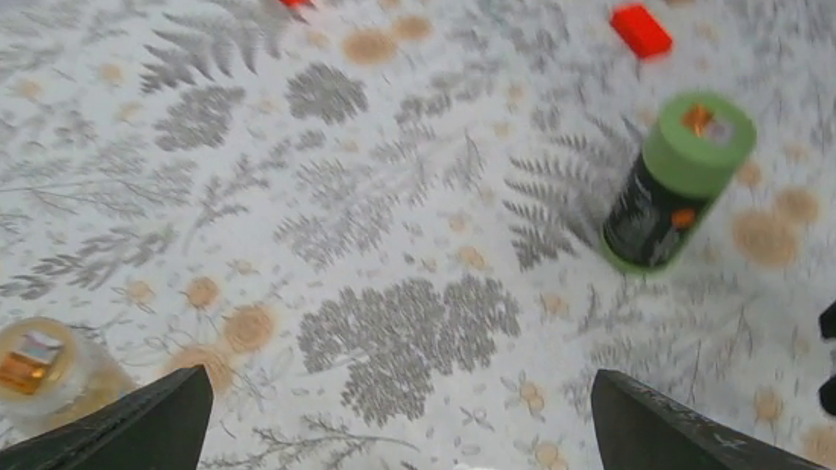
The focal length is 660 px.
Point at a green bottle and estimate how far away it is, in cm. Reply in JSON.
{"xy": [696, 146], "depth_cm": 32.0}
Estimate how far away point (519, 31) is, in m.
0.518
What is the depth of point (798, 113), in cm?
48.4
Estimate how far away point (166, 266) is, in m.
0.402
